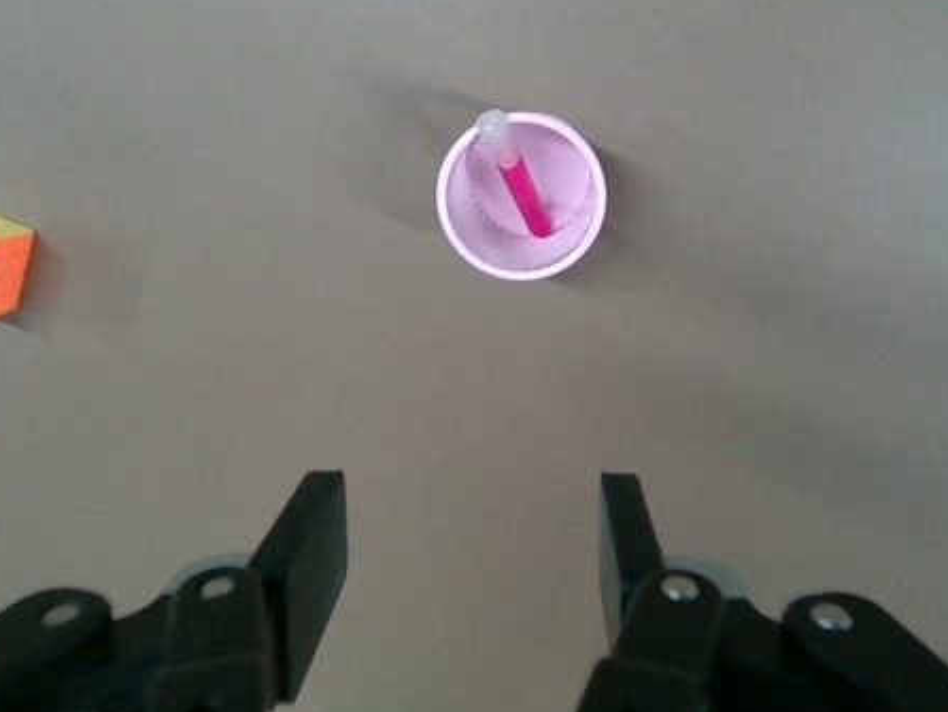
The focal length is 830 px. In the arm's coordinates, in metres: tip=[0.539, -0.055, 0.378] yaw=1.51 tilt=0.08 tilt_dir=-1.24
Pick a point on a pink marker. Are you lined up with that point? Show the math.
Pink marker: at (496, 132)
Where the gripper would land: (550, 264)
Error right in the picture ≈ -0.021 m
Error up in the picture ≈ 0.086 m
Picture right, in the arm's axes = (cos(yaw), sin(yaw)) = (cos(1.51), sin(1.51)) = (0.061, 0.998)
Picture up, in the arm's axes = (-sin(yaw), cos(yaw)) = (-0.998, 0.061)
Move = error right × picture right + error up × picture up = -0.021 × (0.061, 0.998) + 0.086 × (-0.998, 0.061) = (-0.087, -0.016) m
New position = tip + move = (0.539, -0.055) + (-0.087, -0.016) = (0.452, -0.071) m
Distance to move = √((-0.087)² + (-0.016)²) = 0.088 m
Lined up (within 0.02 m)? 0.088 ≥ 0.02, so no
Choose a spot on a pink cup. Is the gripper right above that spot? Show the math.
Pink cup: at (489, 213)
Where the gripper would land: (550, 264)
Error right in the picture ≈ -0.038 m
Error up in the picture ≈ 0.035 m
Picture right, in the arm's axes = (cos(yaw), sin(yaw)) = (cos(1.51), sin(1.51)) = (0.061, 0.998)
Picture up, in the arm's axes = (-sin(yaw), cos(yaw)) = (-0.998, 0.061)
Move = error right × picture right + error up × picture up = -0.038 × (0.061, 0.998) + 0.035 × (-0.998, 0.061) = (-0.037, -0.036) m
New position = tip + move = (0.539, -0.055) + (-0.037, -0.036) = (0.502, -0.091) m
Distance to move = √((-0.037)² + (-0.036)²) = 0.052 m
Lined up (within 0.02 m)? 0.052 ≥ 0.02, so no
